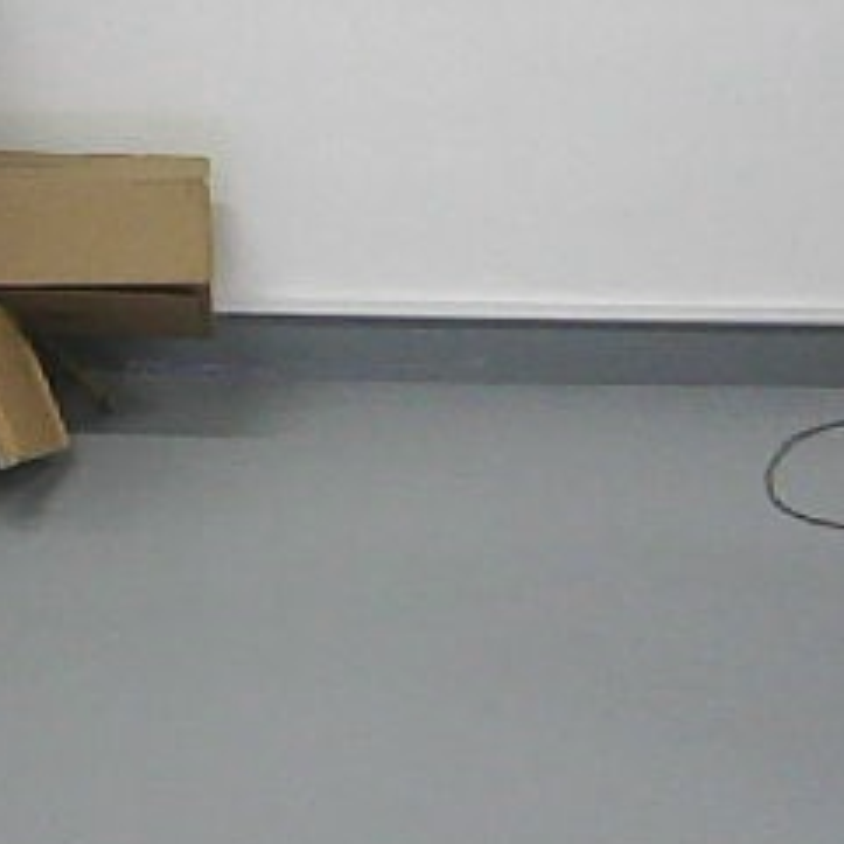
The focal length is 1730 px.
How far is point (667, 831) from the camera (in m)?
1.683
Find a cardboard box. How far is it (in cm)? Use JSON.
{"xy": [89, 243], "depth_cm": 234.5}
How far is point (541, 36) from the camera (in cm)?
245.9
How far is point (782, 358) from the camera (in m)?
2.649
